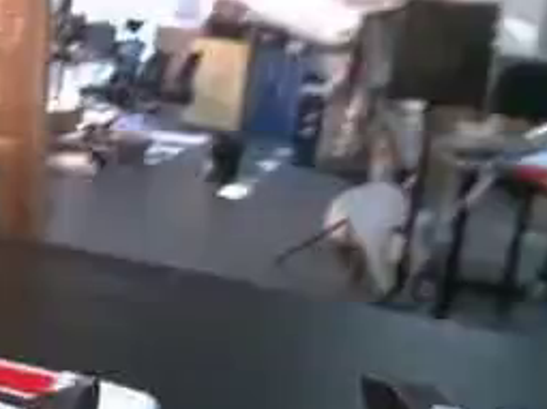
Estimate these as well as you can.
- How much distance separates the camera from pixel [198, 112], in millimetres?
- 6967 millimetres from the camera.
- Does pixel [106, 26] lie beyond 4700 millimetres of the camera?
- Yep
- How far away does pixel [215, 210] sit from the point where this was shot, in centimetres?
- Approximately 453.8 centimetres.
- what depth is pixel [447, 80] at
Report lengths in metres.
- I'd estimate 2.298 metres.
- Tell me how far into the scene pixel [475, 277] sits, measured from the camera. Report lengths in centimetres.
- It's 394.0 centimetres away.
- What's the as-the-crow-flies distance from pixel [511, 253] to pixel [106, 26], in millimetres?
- Around 4380 millimetres.
